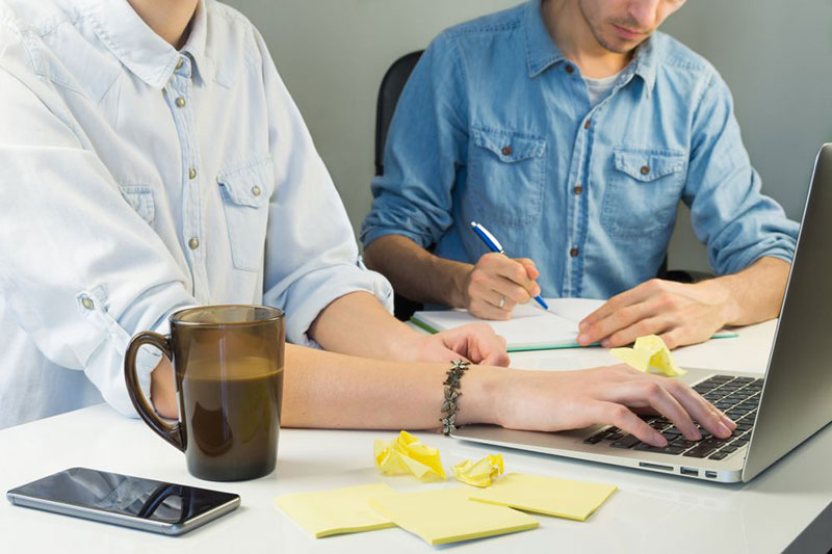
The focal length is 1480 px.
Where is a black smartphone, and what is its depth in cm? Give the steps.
Pixel: (125, 501)
Edges: (6, 493), (233, 509)
Size in the image = sqrt((233 - 6)^2 + (509 - 493)^2) = 228 px
Actual size ≈ 13.4 cm
Depth = focal length * actual size / size in the image = 1480 * 13.4 / 228 = 87.0 cm
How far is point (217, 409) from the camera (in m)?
0.91
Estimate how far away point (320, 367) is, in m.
1.05
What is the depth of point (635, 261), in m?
1.93
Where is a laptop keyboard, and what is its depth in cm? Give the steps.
Pixel: (708, 446)
Edges: (583, 442), (758, 402)
Size in the image = sqrt((758 - 583)^2 + (442 - 402)^2) = 180 px
Actual size ≈ 12.4 cm
Depth = focal length * actual size / size in the image = 1480 * 12.4 / 180 = 102.0 cm
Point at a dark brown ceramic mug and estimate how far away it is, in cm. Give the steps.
Pixel: (219, 389)
Edges: (213, 306), (228, 480)
Size in the image = sqrt((228 - 213)^2 + (480 - 306)^2) = 175 px
Actual size ≈ 10.8 cm
Depth = focal length * actual size / size in the image = 1480 * 10.8 / 175 = 91.3 cm
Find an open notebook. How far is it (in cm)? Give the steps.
Pixel: (526, 323)
Edges: (411, 320), (735, 336)
Size in the image = sqrt((735 - 411)^2 + (336 - 320)^2) = 324 px
Actual size ≈ 31.3 cm
Depth = focal length * actual size / size in the image = 1480 * 31.3 / 324 = 143.0 cm
